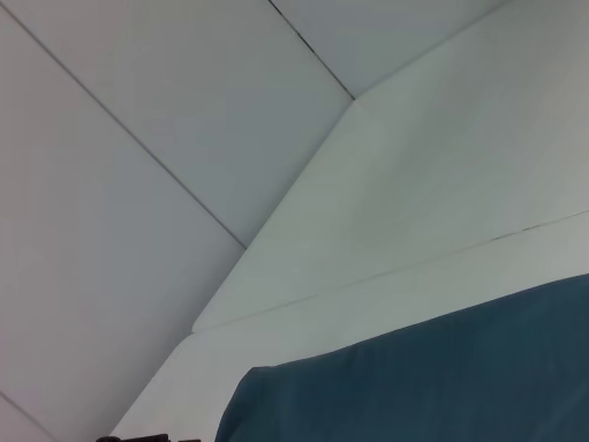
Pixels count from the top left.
As far as I can tell, point (28, 406) is 0.972 meters from the camera.
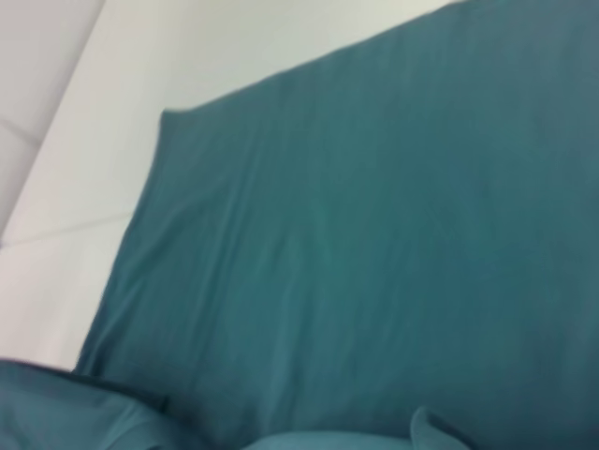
As far as I can tell, point (579, 80) is 0.380 meters from the camera.
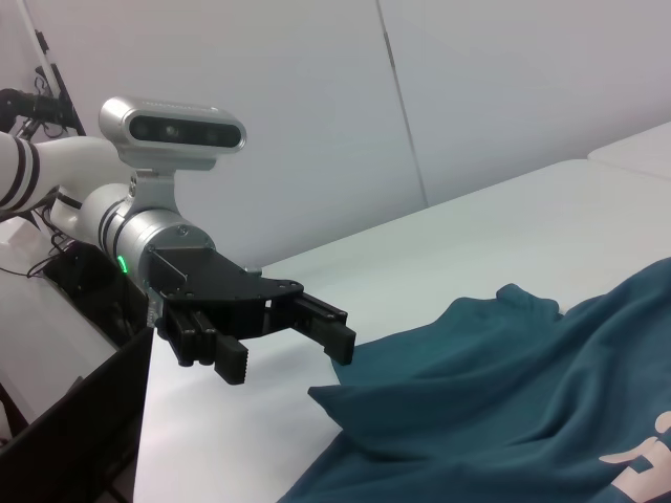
As far as I can tell, point (343, 75) is 0.899 meters from the camera.
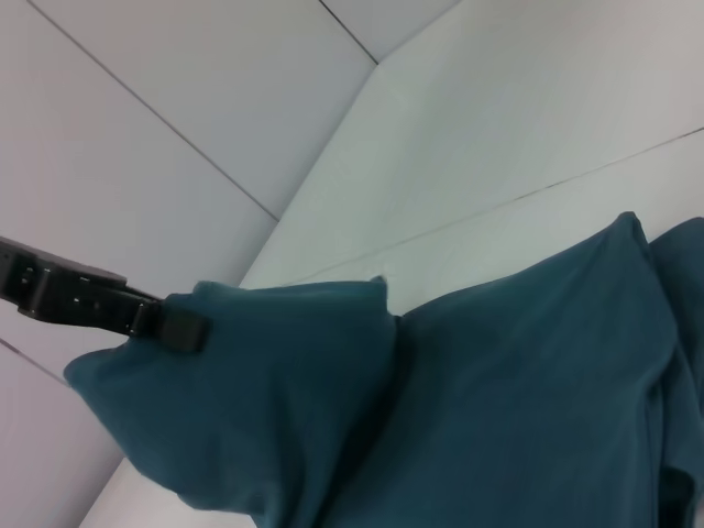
As far as I can tell, point (365, 36) is 1.234 meters from the camera.
